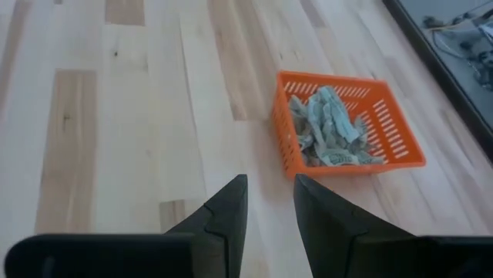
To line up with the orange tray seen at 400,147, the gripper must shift right.
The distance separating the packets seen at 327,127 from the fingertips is 17 centimeters.
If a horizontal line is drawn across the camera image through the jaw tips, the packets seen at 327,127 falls above it.
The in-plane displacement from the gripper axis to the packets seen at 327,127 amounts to 7 centimeters to the right and 2 centimeters down.
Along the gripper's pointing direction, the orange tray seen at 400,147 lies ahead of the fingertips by 17 centimeters.
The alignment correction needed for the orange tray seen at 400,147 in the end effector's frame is 16 centimeters to the right and 5 centimeters down.
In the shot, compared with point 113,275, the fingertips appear higher.
